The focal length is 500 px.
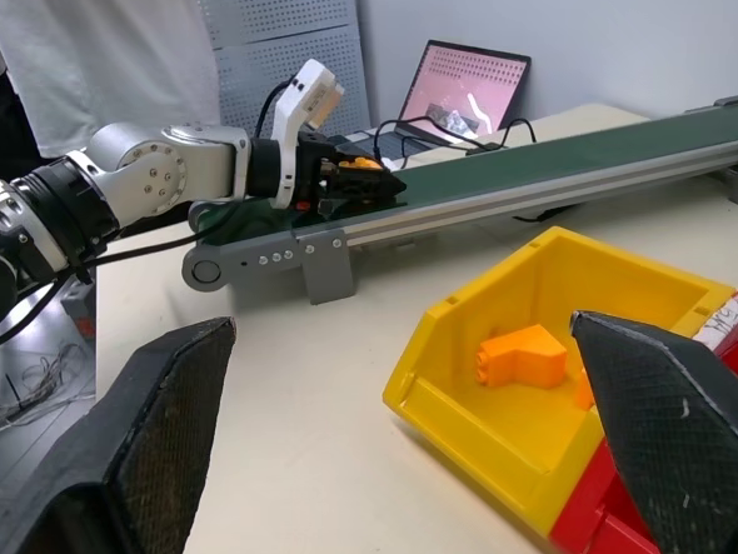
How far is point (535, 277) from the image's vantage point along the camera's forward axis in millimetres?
351

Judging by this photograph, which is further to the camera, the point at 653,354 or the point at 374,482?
the point at 374,482

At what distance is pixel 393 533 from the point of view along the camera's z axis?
0.866 feet

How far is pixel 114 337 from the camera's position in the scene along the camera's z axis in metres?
0.434

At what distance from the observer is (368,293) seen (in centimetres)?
44.9

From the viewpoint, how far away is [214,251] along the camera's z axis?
0.400 metres

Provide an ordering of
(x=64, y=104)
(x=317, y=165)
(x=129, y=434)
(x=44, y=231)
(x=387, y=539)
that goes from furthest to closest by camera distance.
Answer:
(x=64, y=104)
(x=317, y=165)
(x=44, y=231)
(x=387, y=539)
(x=129, y=434)

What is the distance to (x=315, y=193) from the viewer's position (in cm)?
40.7

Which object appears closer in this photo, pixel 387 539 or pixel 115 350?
pixel 387 539

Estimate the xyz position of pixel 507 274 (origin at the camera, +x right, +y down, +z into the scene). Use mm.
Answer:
(91, -1, 327)

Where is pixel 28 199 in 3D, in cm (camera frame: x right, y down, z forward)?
(-21.6, -4.9, 30.3)

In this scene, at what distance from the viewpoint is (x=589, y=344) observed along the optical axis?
0.321 feet

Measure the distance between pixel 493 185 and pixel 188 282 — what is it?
0.278 metres

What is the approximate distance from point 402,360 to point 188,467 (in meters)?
0.232

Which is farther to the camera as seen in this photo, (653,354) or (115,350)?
(115,350)

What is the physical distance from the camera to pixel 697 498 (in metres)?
0.067

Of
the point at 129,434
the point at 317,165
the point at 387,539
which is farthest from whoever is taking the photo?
the point at 317,165

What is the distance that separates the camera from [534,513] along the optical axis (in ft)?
0.753

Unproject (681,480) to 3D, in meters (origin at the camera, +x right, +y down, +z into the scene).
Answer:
(0.044, 0.029, 0.070)

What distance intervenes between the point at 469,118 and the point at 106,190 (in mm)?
993

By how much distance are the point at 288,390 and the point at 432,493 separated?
13.2 cm

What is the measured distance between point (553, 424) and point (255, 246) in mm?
257

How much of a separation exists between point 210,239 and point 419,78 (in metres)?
1.111
